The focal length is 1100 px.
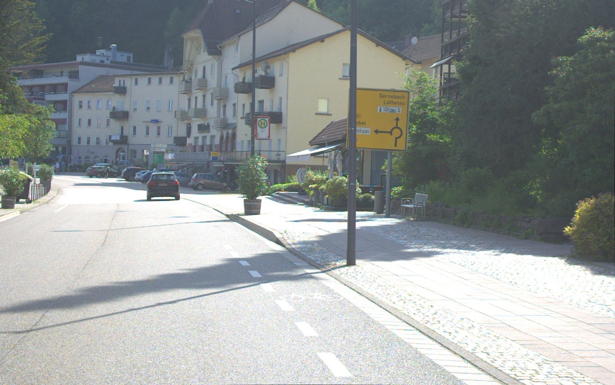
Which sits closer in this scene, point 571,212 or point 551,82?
point 571,212

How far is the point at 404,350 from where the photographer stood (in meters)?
9.51

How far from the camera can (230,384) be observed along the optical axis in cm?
810

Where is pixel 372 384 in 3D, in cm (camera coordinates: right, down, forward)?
(49, 143, 808)

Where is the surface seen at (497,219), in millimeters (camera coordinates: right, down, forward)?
(4867, 767, 27800)

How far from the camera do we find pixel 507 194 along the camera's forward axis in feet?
97.7

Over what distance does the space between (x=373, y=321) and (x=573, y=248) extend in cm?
1103

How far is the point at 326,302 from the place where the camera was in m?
13.2

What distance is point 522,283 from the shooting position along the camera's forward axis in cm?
1589

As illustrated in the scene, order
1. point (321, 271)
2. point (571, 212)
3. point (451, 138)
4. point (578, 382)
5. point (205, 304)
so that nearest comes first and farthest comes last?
point (578, 382)
point (205, 304)
point (321, 271)
point (571, 212)
point (451, 138)

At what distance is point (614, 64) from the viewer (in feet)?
80.6

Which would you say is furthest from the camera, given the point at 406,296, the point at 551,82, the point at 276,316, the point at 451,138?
the point at 451,138

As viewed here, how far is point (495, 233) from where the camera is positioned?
2607 centimetres

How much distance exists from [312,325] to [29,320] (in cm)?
295

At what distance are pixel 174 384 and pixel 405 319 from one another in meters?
4.25

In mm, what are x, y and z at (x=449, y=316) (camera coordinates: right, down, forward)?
(1581, 1392, 12063)

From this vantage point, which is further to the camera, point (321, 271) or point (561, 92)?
point (561, 92)

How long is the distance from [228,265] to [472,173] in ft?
54.3

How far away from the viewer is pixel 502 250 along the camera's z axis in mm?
21093

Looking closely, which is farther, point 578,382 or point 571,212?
point 571,212

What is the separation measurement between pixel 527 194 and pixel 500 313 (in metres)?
15.1

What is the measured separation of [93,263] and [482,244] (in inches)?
333

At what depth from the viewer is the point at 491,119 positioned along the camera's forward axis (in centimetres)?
3001
